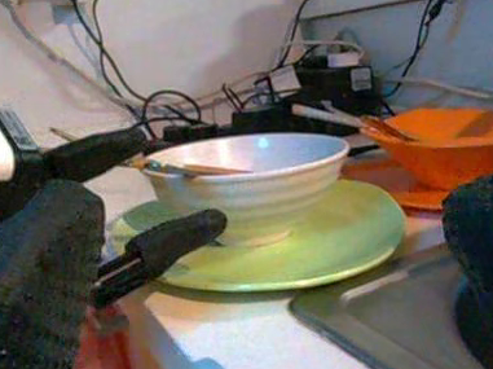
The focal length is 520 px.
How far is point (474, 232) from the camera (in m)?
0.091
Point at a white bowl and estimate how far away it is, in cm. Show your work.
Location: (309, 174)
Edge pixels: (158, 197), (331, 184)
Span in the image = sqrt((331 - 158)**2 + (197 - 184)**2) = 173 px
True span ~ 11.8 cm
Distance = focal length * true span / span in the image = 520 * 11.8 / 173 = 35.5 cm
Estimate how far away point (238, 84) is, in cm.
95.7
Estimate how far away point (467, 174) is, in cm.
44.1
